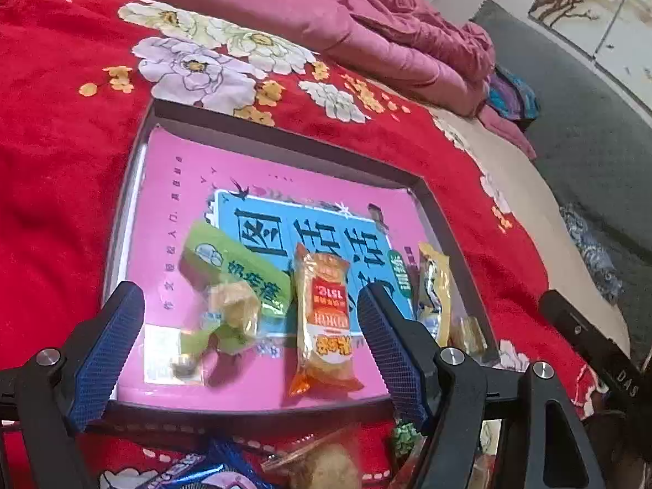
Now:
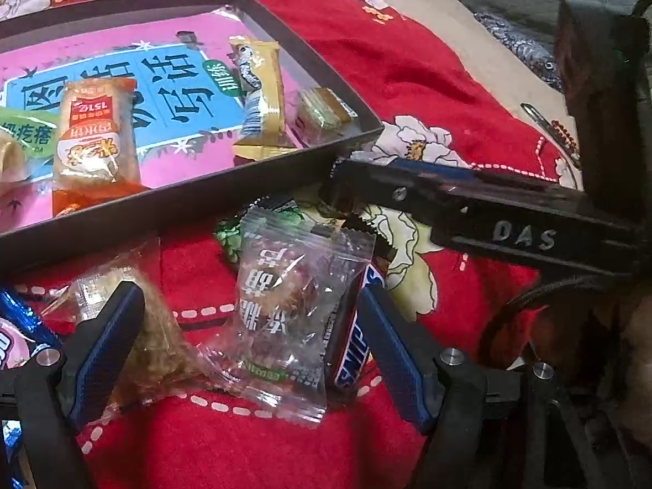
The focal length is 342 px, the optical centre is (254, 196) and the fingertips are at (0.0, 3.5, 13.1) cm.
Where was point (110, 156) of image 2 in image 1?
[348, 355]
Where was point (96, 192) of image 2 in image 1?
[328, 379]
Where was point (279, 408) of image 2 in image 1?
out of view
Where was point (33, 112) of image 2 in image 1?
[253, 254]
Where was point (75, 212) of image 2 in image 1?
[316, 402]
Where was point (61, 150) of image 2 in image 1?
[308, 334]
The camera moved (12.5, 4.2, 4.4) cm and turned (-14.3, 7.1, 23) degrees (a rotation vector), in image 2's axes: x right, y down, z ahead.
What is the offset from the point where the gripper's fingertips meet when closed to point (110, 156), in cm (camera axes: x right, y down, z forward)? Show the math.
Match in image 1: (348, 355)
Lens distortion: too large to triangulate
Depth ≈ 15.8 cm
Right of the camera ≈ -7.1 cm
Down from the camera ≈ -2.0 cm
Offset = (right, down, depth) - fingertips = (-7.1, -2.0, 15.8) - (0.0, 3.5, 13.1) = (-7.1, -5.5, 2.7) cm
Would the fingertips close on that exact spot? no
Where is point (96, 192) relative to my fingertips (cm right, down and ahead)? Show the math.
Match in image 1: (328, 379)
Lens distortion: too large to triangulate
Depth ≈ 15.2 cm
Right of the camera ≈ -7.6 cm
Down from the camera ≈ -0.2 cm
Offset = (right, down, depth) - fingertips = (-7.6, -0.2, 15.2) - (0.0, 3.5, 13.1) = (-7.6, -3.7, 2.1) cm
Would the fingertips close on that exact spot? no
